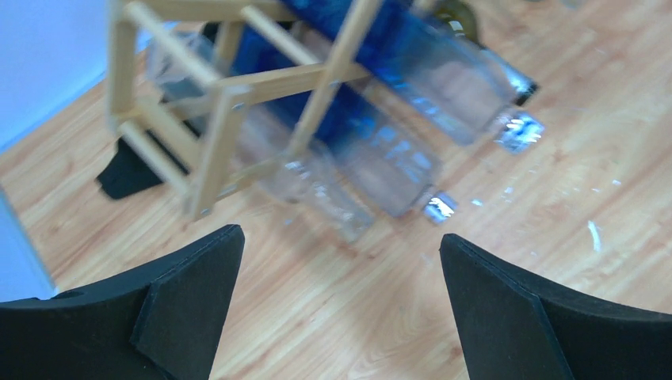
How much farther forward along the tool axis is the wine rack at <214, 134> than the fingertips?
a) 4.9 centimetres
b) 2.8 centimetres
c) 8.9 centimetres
c)
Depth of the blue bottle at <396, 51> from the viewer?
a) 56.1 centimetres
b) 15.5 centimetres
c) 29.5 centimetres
c)
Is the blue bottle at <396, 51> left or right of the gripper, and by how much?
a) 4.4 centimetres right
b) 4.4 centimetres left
a)
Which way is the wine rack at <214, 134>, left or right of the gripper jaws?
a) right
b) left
b)
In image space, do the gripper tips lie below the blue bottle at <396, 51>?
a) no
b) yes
b)
